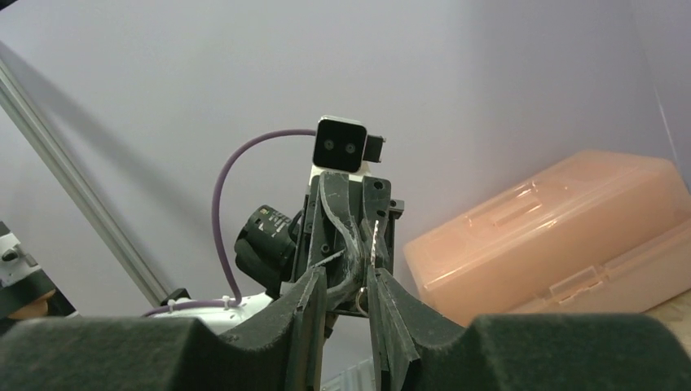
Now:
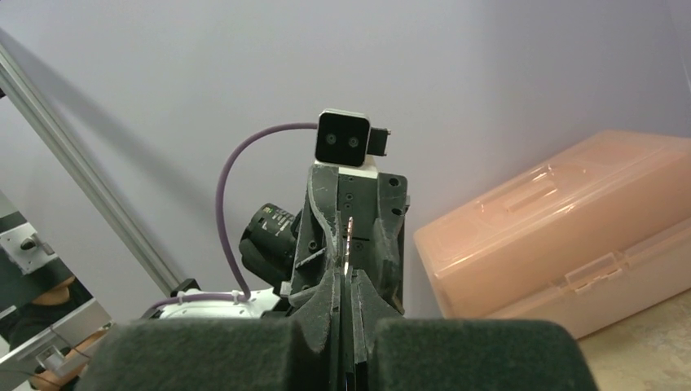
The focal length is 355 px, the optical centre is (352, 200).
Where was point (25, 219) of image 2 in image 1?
[8, 229]
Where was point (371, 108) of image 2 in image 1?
[364, 125]
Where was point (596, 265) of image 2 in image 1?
[579, 278]
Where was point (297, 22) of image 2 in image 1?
[294, 41]
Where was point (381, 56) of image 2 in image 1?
[374, 75]
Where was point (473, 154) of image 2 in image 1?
[461, 170]
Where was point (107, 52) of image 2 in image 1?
[105, 64]
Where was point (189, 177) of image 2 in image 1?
[182, 189]
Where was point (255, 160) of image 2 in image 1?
[249, 172]
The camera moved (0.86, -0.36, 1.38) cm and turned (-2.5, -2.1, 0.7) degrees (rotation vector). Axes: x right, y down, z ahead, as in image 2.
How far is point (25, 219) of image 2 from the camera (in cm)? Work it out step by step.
In image 1: (8, 229)
Lens distortion: small
Without the rotation = (8, 229) rotated by (2.5, 2.1, -0.7) degrees = (34, 217)
Disparity in x = 34 - 25 = 9 px, too small to triangulate
Estimated depth: about 88.9 cm
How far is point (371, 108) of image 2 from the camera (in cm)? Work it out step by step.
In image 1: (364, 125)
Lens distortion: small
Without the rotation = (364, 125) rotated by (2.5, 2.1, -0.7) degrees = (376, 108)
Disparity in x = 376 - 371 = 5 px, too small to triangulate
Estimated depth: about 64.6 cm
